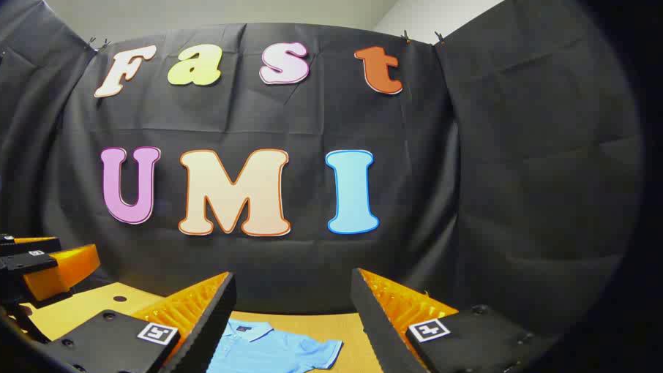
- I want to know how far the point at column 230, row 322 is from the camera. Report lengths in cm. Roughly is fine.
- I'd say 57 cm.
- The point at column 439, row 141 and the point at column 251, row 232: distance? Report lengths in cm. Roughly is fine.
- About 81 cm apart.
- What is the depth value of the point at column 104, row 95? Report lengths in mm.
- Roughly 505 mm from the viewpoint.
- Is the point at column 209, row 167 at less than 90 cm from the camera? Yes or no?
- yes
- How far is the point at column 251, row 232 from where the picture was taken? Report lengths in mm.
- Its depth is about 674 mm.
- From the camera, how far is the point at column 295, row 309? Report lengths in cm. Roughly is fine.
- The camera is 70 cm from the point at column 295, row 309.
